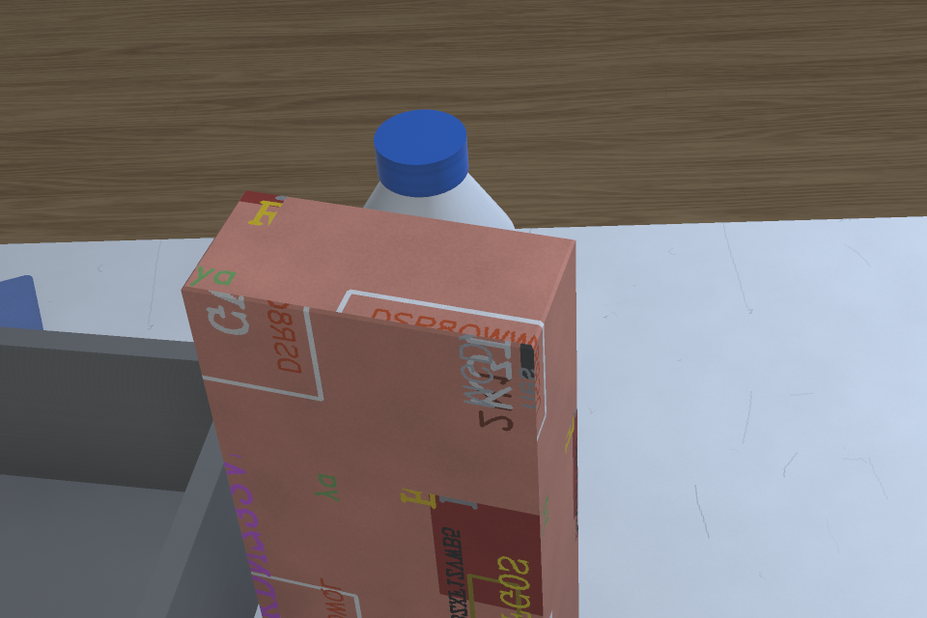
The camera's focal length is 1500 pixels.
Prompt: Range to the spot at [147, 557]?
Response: 55 cm

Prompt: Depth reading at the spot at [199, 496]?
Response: 47 cm

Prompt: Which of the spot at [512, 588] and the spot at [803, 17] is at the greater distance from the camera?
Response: the spot at [803, 17]

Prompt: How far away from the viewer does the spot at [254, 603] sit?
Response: 53 cm

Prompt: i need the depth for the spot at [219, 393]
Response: 41 cm

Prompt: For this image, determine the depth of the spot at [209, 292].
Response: 38 cm

